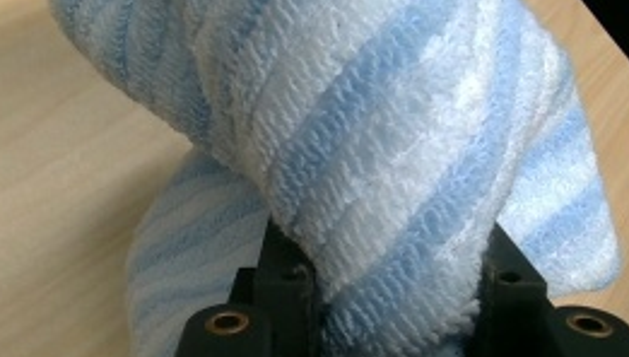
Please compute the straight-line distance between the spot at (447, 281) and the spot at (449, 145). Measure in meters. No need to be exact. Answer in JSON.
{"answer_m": 0.02}
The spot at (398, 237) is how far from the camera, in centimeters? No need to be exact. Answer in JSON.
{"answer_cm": 8}
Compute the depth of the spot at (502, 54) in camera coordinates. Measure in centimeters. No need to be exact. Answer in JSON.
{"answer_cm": 8}
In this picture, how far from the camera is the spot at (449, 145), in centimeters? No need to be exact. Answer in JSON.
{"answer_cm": 8}
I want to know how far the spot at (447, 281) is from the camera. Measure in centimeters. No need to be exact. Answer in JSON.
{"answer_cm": 8}
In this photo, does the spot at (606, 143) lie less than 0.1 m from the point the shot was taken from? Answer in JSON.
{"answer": false}
